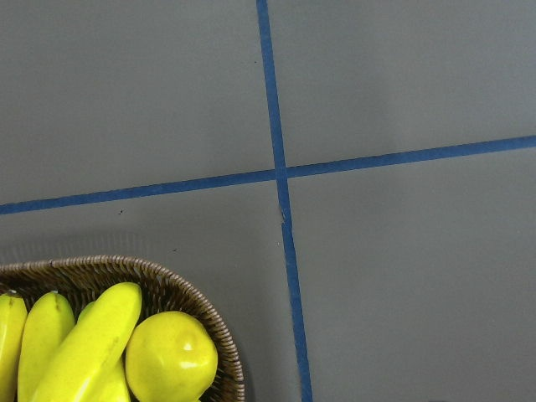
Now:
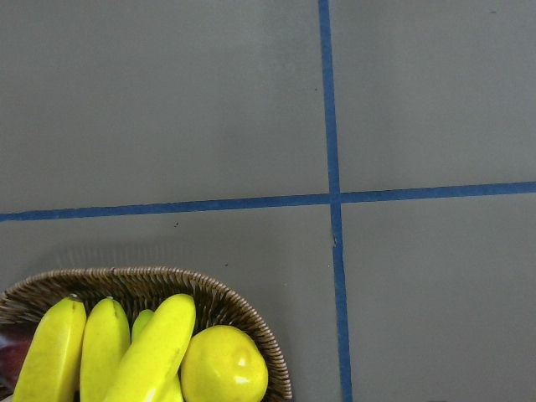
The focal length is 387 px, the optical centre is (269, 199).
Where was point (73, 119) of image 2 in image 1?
[7, 109]
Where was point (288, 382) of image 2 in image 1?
[238, 363]
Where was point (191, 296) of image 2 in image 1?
[137, 284]
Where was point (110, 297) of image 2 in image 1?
[54, 291]
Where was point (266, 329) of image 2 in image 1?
[213, 311]
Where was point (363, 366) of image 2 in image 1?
[319, 343]
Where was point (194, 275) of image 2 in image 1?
[135, 262]
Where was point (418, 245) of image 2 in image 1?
[368, 216]
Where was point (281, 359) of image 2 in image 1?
[230, 341]
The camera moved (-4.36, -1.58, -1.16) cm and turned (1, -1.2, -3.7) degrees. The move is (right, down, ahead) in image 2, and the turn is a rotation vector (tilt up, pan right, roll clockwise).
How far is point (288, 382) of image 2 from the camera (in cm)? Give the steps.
Same point in image 1: (238, 363)
Lens distortion: small
Corrected for the turn = (238, 363) rotated by (-1, 1.2, 3.7) degrees = (235, 369)
Disparity in x = 235 − 288 = -53 px
Pixels from centre = 235 − 269 = -34 px
Depth = (focal length × move right − pixels from centre × move ahead) / disparity = (387 × (-4.36) − (-34) × (-1.16)) / (-53) = (-1687.32 − 39.44) / (-53) = -1726.76 / (-53) = 32.6 cm
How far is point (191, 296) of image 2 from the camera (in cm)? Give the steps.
Same point in image 1: (137, 284)
Lens distortion: small
Corrected for the turn = (137, 284) rotated by (-1, 1.2, 3.7) degrees = (140, 282)
Disparity in x = 140 − 191 = -51 px
Pixels from centre = 140 − 269 = -129 px
Depth = (focal length × move right − pixels from centre × move ahead) / disparity = (387 × (-4.36) − (-129) × (-1.16)) / (-51) = (-1687.32 − 149.64) / (-51) = -1836.96 / (-51) = 36.0 cm
